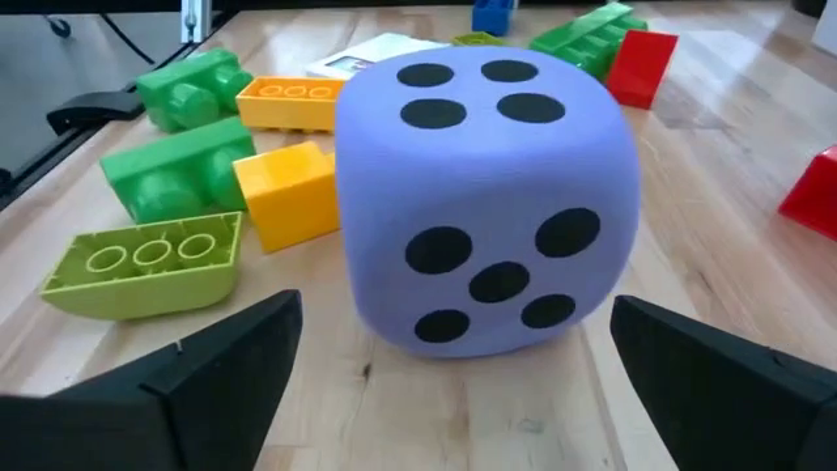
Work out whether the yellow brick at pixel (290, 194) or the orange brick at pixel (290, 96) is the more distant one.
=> orange brick
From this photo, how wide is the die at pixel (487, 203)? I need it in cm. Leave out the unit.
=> 7.2
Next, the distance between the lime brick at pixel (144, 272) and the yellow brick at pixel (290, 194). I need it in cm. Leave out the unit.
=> 6.0
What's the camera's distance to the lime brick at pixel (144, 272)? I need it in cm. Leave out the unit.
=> 15.5
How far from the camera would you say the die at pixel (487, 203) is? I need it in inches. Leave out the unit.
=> 3.7
